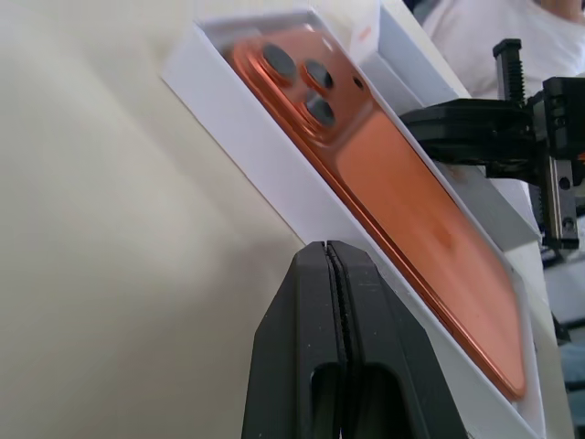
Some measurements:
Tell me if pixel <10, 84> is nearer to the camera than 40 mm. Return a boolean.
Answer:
false
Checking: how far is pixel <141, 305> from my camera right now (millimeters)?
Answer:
79
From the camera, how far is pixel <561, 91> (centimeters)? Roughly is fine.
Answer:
17
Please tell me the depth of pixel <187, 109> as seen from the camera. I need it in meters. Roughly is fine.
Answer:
0.12
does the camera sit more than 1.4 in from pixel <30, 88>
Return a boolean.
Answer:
true
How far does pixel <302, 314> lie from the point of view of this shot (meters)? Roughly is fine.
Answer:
0.06
